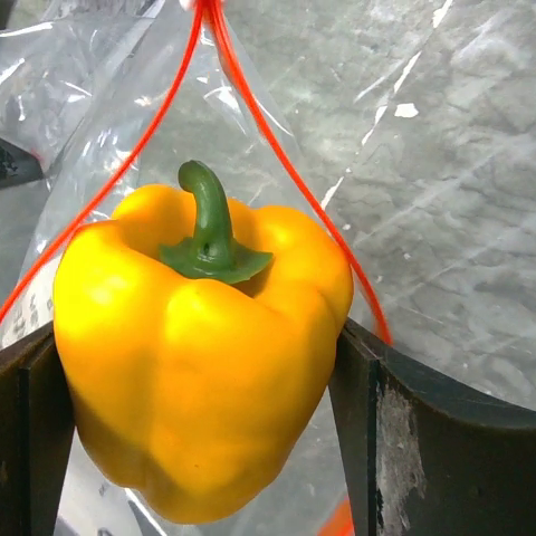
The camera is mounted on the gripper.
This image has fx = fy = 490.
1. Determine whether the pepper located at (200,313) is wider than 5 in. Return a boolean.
False
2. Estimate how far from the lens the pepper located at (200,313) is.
9.7 cm.
